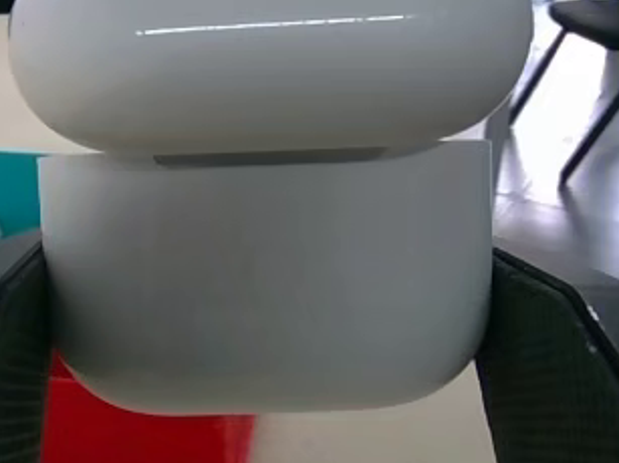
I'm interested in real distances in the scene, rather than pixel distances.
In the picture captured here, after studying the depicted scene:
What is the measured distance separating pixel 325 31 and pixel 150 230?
2.7 cm

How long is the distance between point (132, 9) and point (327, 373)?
0.043 meters

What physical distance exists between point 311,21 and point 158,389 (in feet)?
0.142

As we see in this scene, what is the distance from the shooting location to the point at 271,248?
8.3cm

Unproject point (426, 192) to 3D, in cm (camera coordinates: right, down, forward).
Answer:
(1.2, -0.4, 8.5)

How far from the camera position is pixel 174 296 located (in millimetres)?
84

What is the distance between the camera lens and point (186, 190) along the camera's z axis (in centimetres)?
8.2

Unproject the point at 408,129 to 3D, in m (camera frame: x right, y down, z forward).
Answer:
(0.009, -0.010, 0.081)

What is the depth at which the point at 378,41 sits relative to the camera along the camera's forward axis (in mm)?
76

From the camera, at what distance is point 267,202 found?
0.270 ft

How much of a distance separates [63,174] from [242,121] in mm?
22

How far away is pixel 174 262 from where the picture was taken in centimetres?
8.4

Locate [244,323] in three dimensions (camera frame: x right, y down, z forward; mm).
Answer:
(-7, 10, 85)

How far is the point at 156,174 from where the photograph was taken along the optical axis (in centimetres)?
8.2

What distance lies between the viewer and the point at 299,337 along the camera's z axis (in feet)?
0.279

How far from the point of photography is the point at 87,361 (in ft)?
0.289

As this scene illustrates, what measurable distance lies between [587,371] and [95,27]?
5.5 cm

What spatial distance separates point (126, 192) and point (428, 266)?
33mm
